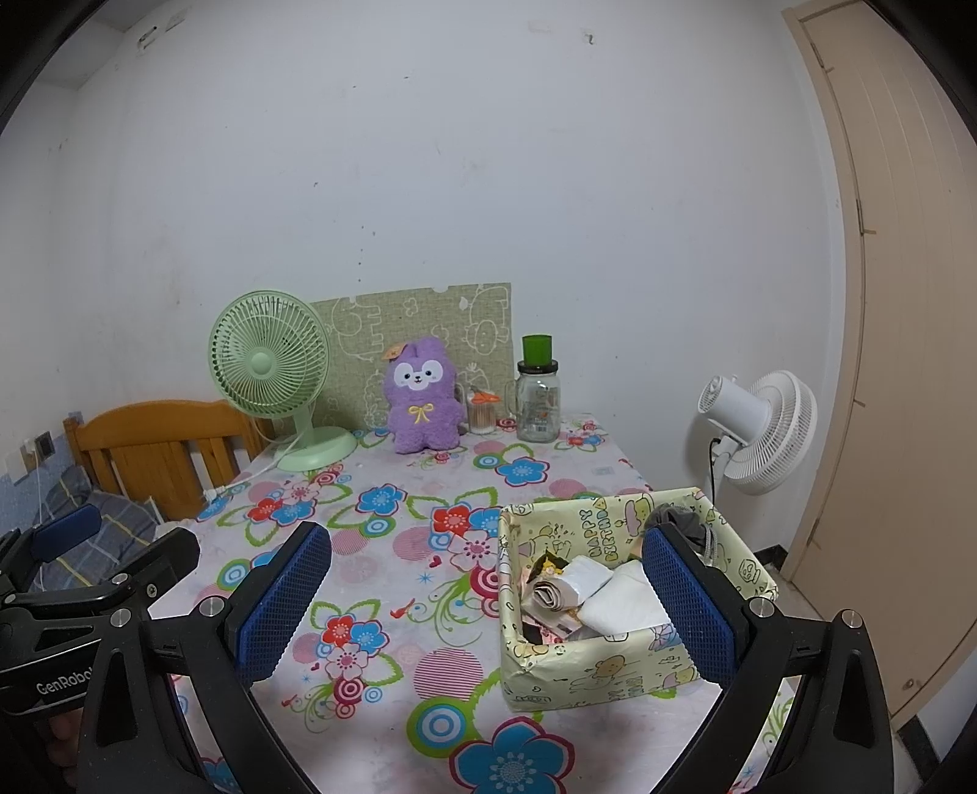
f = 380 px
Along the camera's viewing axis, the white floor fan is 63.7 cm out.
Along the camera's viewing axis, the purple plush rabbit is 65.8 cm out.
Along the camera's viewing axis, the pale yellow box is 18.3 cm out.
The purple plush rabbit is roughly 12.6 cm across.
